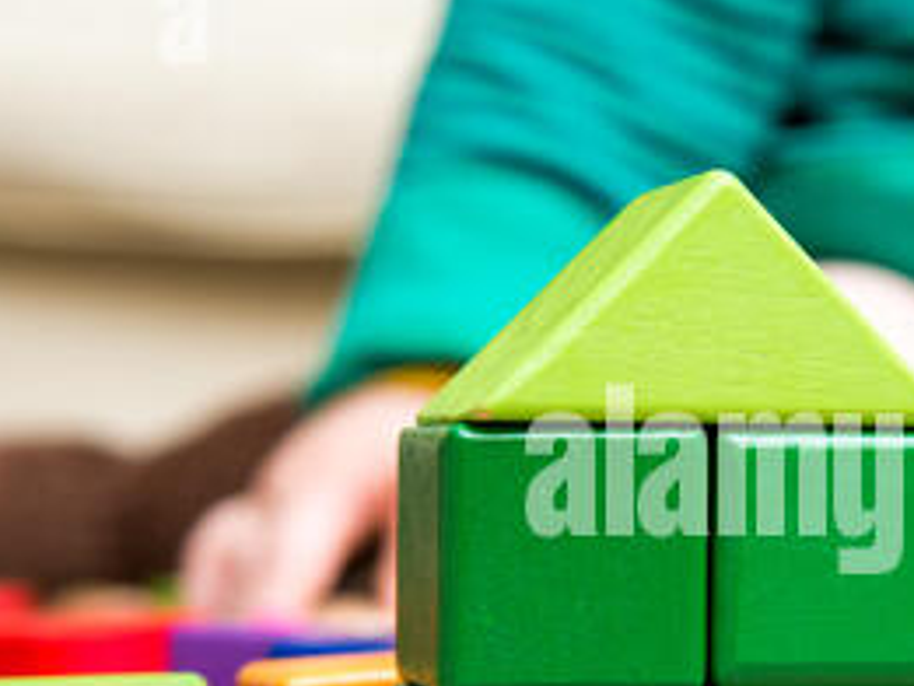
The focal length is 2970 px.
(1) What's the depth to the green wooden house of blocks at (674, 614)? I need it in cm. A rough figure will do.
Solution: 33 cm.
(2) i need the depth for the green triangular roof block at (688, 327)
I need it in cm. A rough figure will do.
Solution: 33 cm.
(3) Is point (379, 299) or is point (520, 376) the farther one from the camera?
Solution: Point (379, 299).
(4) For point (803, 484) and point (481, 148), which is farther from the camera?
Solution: Point (481, 148).
